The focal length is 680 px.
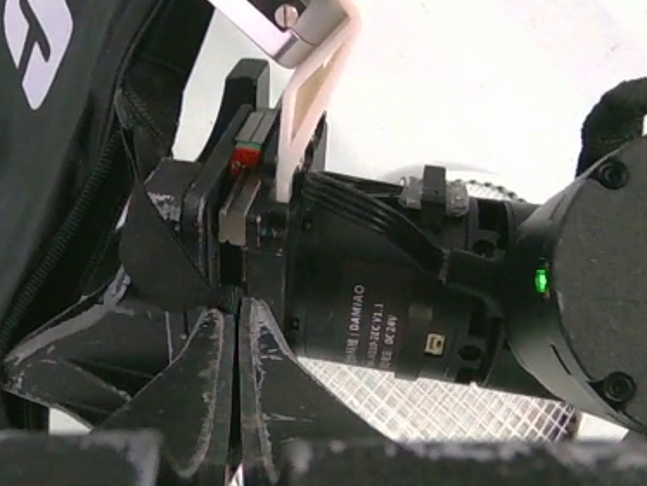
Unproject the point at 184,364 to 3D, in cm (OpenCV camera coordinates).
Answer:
(-2.1, 1.8, 9.8)

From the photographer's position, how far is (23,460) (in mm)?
32

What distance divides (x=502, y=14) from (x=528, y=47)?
2.8 cm

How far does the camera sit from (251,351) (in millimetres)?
103

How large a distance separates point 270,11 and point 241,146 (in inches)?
1.38

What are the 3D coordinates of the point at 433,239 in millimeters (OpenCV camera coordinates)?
(28, -1, 184)

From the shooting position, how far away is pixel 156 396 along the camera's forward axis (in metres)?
0.09

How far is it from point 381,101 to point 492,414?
8.00 inches

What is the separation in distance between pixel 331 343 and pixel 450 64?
30.8cm

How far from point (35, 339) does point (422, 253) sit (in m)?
0.11

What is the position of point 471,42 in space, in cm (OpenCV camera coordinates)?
(9.6, -13.3, 45.6)

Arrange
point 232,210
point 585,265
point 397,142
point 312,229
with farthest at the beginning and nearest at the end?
1. point 397,142
2. point 312,229
3. point 232,210
4. point 585,265

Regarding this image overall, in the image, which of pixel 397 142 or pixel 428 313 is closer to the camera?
pixel 428 313

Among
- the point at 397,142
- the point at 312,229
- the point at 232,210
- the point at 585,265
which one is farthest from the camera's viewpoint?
the point at 397,142

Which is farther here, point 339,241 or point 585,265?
point 339,241

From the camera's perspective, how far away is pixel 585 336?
5.36 inches

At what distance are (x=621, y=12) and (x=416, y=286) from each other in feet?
1.33

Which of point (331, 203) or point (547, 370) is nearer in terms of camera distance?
point (547, 370)

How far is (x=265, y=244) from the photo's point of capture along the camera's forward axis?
0.527ft

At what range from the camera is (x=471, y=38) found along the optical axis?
456mm

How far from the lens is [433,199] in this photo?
7.53 inches

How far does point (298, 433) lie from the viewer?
0.246 feet

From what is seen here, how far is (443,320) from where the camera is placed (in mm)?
183
